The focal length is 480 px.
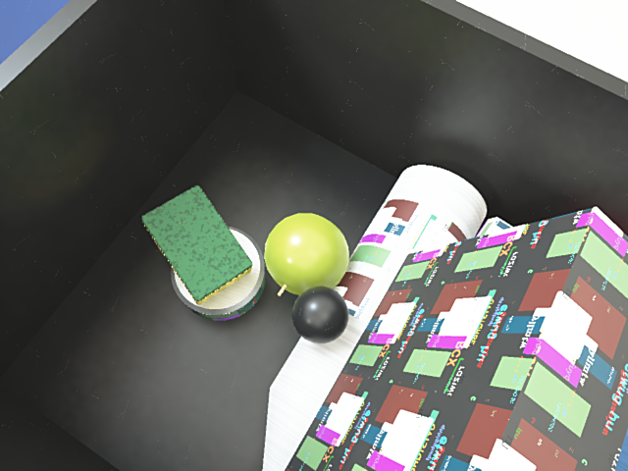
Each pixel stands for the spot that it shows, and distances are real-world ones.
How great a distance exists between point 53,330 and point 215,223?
0.19 metres

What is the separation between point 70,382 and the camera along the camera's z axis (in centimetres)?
42.6

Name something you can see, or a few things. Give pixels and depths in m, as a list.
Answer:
- ball (320, 315): 0.338 m
- sponge (197, 244): 0.403 m

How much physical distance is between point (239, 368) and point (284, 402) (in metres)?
0.09

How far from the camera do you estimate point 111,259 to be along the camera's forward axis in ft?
1.53

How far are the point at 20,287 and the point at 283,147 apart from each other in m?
0.28

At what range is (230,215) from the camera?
19.28 inches

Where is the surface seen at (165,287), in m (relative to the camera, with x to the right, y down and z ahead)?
(-0.143, 0.051, 0.460)

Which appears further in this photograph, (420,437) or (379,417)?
(379,417)

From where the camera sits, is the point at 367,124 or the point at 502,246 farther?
the point at 367,124

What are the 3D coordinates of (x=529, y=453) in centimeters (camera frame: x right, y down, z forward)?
(8.7, 8.8, 19.2)

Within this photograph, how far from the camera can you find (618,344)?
22.1cm

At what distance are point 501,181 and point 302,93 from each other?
20.9 centimetres

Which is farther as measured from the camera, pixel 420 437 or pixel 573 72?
pixel 573 72

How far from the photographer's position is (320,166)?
515 mm

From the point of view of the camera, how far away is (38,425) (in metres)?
0.38

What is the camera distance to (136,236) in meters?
0.48

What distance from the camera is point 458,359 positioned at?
24.3 centimetres
